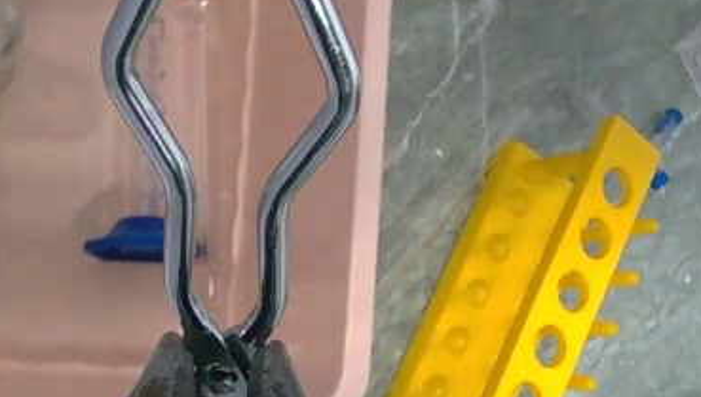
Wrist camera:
> distance from camera to pixel (204, 339)? Use millimeters.
132 millimetres
> Could you estimate how far pixel (308, 289) is from the camera? Use millimeters.
324 millimetres
> Estimate the distance from the camera to pixel (135, 287). Use millimeters.
406 millimetres
> What depth does the camera see pixel (622, 192) at? Use millimeters.
461 millimetres
> Of pixel (485, 14) and pixel (19, 321), which one is farther from the camera?
pixel (485, 14)
> what is distance of pixel (12, 272) to the camera
Use millimeters.
376 millimetres
